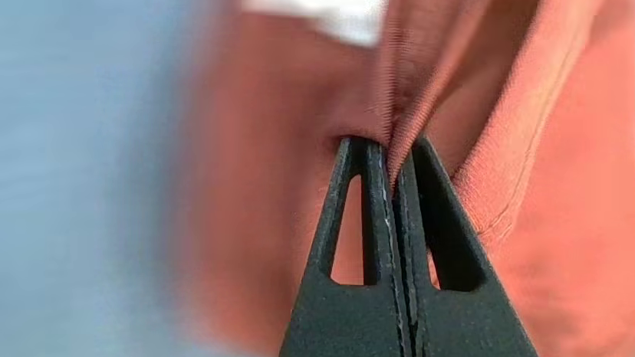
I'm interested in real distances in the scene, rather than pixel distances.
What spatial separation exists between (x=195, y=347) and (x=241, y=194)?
3.04 inches

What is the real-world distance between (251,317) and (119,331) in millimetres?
55

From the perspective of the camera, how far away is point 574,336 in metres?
0.278

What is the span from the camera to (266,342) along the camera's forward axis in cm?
22.8

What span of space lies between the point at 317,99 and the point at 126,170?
0.083 metres

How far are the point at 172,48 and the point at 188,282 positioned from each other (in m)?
0.100

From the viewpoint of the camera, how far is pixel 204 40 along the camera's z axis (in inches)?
8.00

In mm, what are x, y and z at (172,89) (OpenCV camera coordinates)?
(-59, -36, 203)

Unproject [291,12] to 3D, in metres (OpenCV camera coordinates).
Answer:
(-0.011, -0.070, 0.206)

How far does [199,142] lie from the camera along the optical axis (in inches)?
8.26

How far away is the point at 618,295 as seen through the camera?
11.03 inches

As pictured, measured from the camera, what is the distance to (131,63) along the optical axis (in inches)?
7.63

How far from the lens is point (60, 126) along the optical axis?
0.618 feet

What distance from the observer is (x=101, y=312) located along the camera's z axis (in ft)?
0.693

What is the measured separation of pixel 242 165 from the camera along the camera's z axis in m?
0.213

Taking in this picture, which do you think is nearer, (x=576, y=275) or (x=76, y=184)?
(x=76, y=184)

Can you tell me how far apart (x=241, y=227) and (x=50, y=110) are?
3.40 inches

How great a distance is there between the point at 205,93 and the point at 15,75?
0.067m

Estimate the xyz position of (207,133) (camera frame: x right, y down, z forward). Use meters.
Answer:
(-0.046, -0.019, 0.210)

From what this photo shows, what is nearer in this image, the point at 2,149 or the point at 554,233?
the point at 2,149
